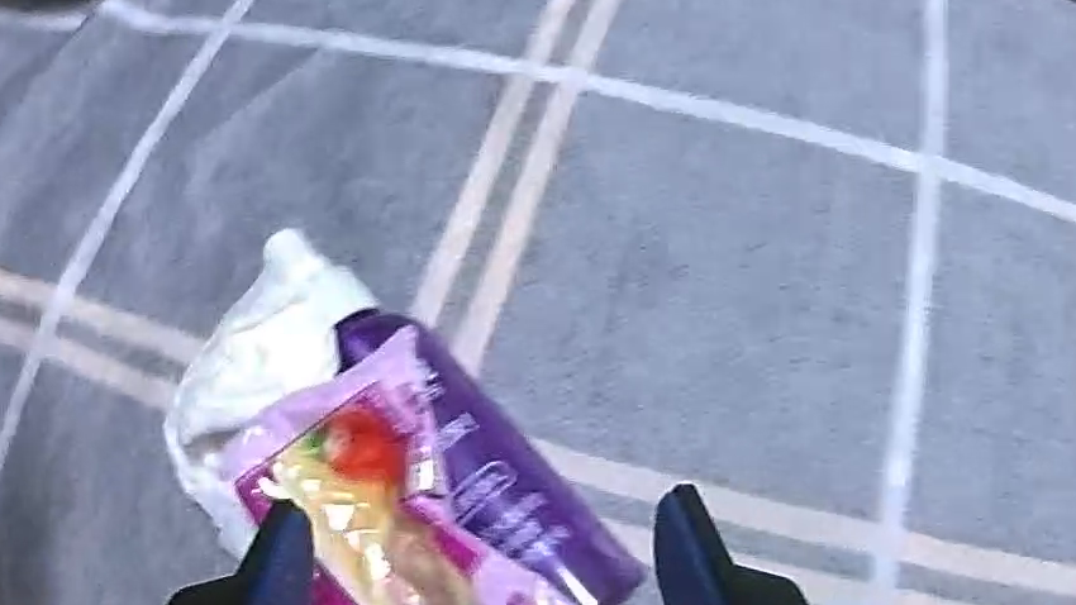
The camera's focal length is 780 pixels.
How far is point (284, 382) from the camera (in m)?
0.171
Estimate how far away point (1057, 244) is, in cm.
19.4
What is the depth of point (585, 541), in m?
0.152
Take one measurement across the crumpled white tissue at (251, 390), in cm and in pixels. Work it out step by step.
Actual span: about 7.1 cm
Edge pixels: (192, 500), (326, 256)
Span in pixels = sqrt((326 - 192)^2 + (500 - 256)^2) = 278 px
